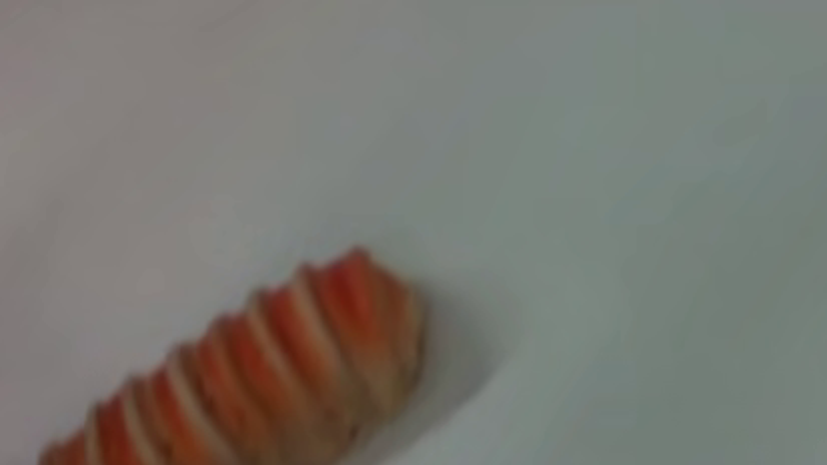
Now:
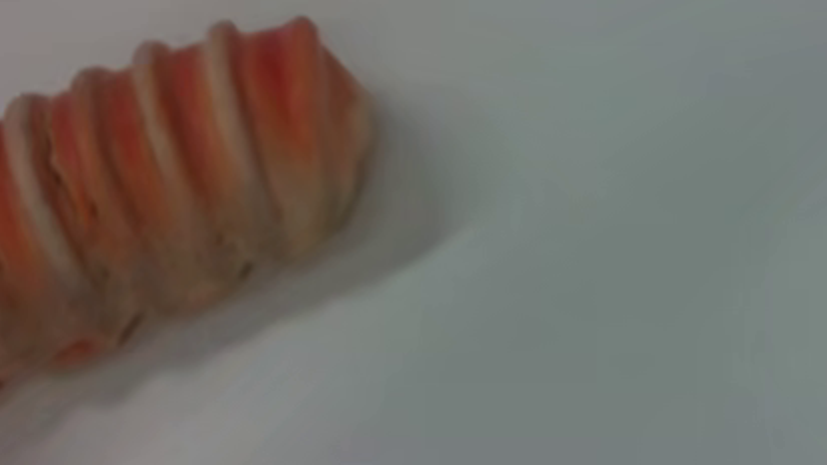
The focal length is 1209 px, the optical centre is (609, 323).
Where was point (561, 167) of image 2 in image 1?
[561, 307]
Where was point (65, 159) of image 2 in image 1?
[214, 384]
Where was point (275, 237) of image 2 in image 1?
[367, 405]
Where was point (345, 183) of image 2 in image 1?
[408, 355]
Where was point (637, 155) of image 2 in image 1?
[613, 286]
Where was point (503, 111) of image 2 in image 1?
[512, 274]
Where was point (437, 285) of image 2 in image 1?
[488, 413]
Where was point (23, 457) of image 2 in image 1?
out of view
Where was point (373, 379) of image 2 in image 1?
out of view
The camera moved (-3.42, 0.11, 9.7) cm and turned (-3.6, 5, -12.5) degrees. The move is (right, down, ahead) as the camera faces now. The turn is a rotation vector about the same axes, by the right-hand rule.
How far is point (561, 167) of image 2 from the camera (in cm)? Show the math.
Same point in image 1: (561, 307)
Lens distortion: small
With the camera's turn undone = (561, 307) rotated by (3.6, -5, 12.5) degrees = (468, 209)
Shift in x = 468 − 561 = -93 px
Pixels from centre = 468 − 609 = -141 px
Depth = (focal length × move right − pixels from centre × move ahead) / shift = (1209 × (-3.42) − (-141) × 9.7) / (-93) = (-4134.78 − (-1367.7)) / (-93) = -2767.08 / (-93) = 29.8 cm
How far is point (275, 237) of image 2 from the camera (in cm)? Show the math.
Same point in image 1: (367, 405)
Lens distortion: small
With the camera's turn undone = (367, 405) rotated by (3.6, -5, 12.5) degrees = (252, 263)
Shift in y = 263 − 237 = 26 px
Pixels from centre = 263 − 323 = -60 px
Depth = (focal length × move down − pixels from centre × move ahead) / shift = (1209 × 0.11 − (-60) × 9.7) / 26 = (132.99 − (-582)) / 26 = 714.99 / 26 = 27.5 cm
